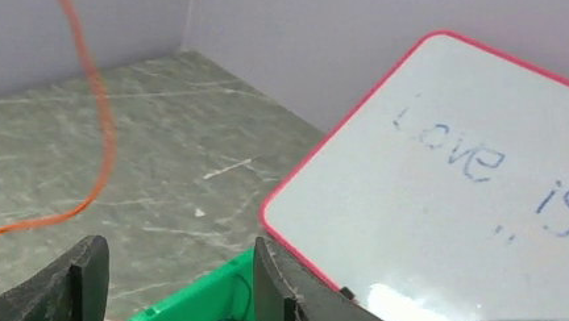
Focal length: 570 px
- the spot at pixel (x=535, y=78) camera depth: 599mm
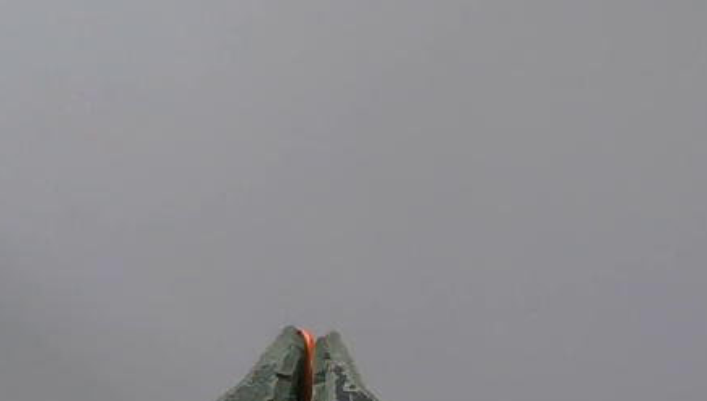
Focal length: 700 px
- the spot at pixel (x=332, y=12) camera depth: 668mm
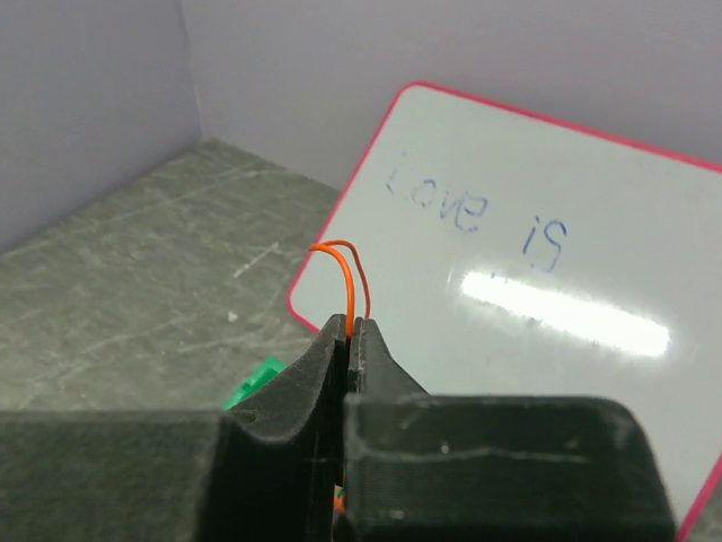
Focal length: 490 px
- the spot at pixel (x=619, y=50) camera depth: 428mm
